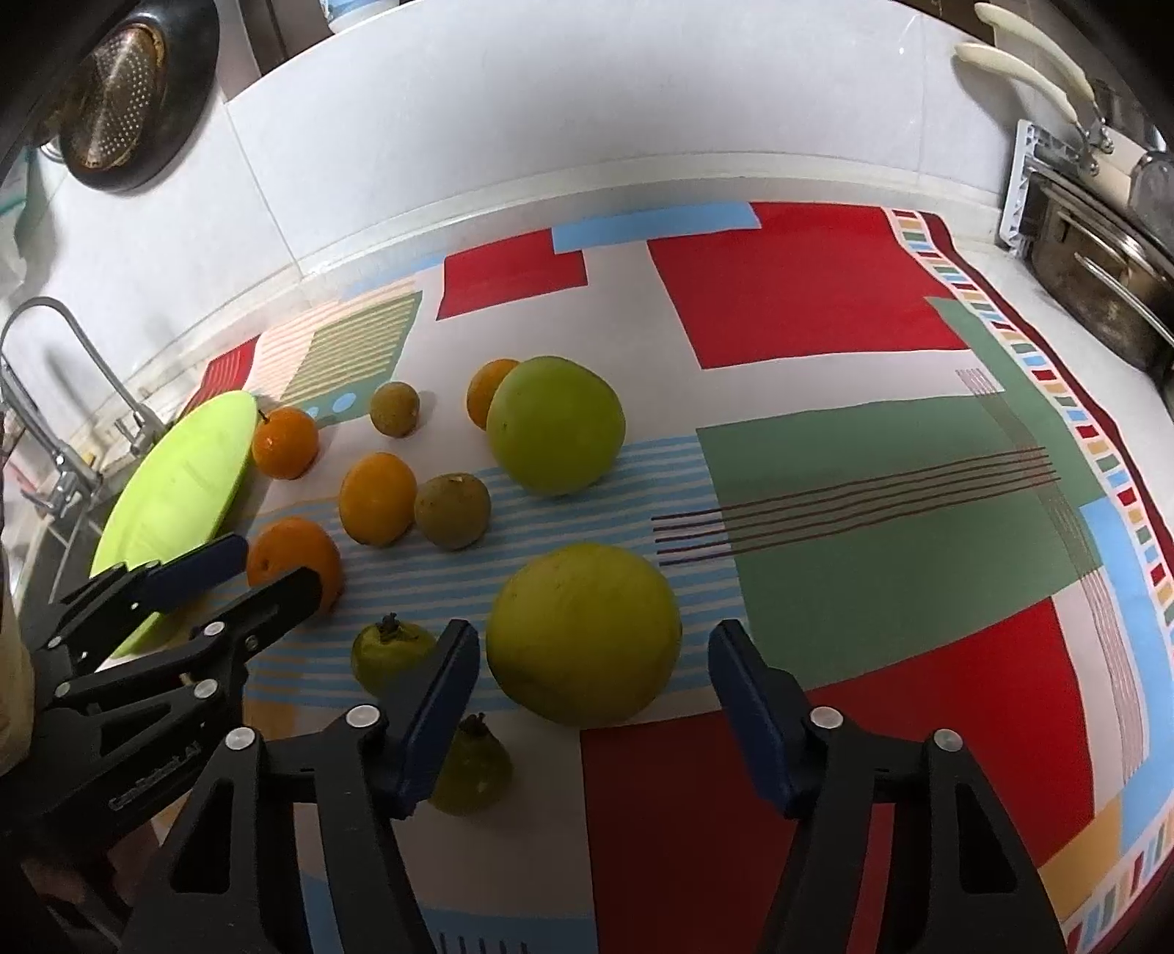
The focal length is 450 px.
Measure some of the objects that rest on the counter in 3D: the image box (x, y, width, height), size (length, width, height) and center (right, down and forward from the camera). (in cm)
- yellow-green pomelo: [486, 542, 196, 186]; [4.6, 4.0, 4.3]; [0.1, 4.5, 11.2] cm
- yellow-green pomelo: [486, 357, 140, 139]; [4.5, 3.2, 4.5]; [-1.0, -1.2, 15.9] cm
- brown kiwi: [414, 473, 78, 77]; [2.8, 2.1, 2.2]; [-4.8, 1.4, 16.1] cm

